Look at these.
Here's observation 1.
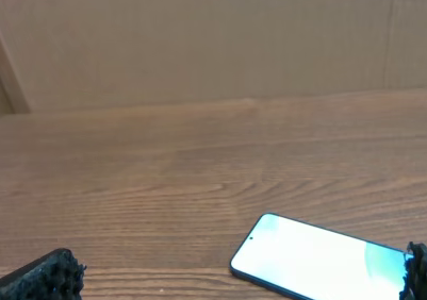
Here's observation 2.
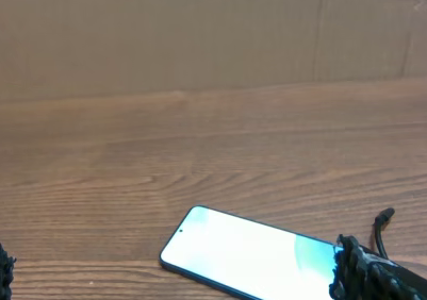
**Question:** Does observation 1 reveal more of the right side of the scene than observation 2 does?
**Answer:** no

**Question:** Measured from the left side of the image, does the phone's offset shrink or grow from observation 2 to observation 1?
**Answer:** grow

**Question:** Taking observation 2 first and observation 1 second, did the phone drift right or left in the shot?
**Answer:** right

